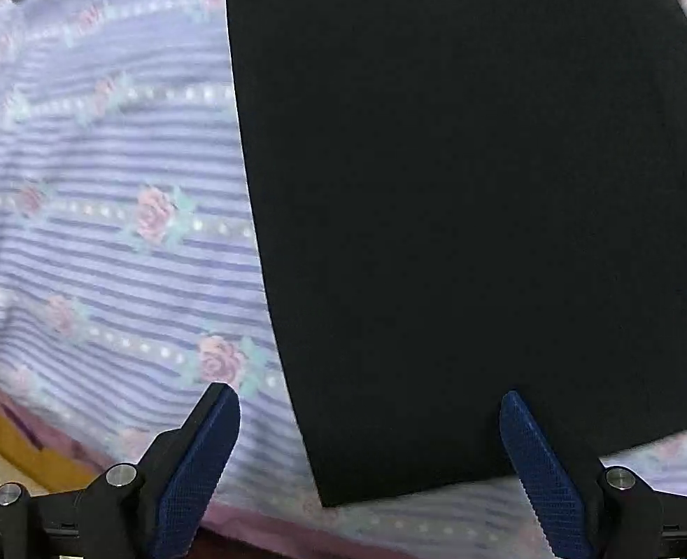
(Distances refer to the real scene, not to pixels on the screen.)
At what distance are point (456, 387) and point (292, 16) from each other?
0.479 feet

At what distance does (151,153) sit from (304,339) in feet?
0.303

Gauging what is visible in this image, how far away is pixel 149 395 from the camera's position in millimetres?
153

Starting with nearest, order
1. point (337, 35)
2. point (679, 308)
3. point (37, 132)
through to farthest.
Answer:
point (679, 308), point (337, 35), point (37, 132)

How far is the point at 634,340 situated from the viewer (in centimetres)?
12.0

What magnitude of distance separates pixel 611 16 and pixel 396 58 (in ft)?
0.309

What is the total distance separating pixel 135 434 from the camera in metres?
0.159

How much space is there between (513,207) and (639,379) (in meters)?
0.074

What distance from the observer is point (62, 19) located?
6.87 inches

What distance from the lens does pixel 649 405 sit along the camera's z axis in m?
0.118

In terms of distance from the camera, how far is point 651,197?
0.393 ft

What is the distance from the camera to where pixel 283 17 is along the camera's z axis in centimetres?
14.4

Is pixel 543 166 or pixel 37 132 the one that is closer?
pixel 543 166

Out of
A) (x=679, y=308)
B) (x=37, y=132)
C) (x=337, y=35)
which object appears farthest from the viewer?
(x=37, y=132)

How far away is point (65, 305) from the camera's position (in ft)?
0.524

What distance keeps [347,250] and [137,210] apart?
3.27 inches

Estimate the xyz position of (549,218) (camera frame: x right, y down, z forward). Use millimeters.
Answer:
(65, -19, 126)

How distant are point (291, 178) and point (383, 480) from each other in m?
0.104

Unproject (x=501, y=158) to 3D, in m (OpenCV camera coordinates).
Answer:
(0.051, -0.039, 0.129)

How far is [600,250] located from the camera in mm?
122

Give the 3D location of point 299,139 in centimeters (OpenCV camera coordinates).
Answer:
(-1.5, -4.7, 14.0)

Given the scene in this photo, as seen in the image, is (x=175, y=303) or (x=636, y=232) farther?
(x=175, y=303)
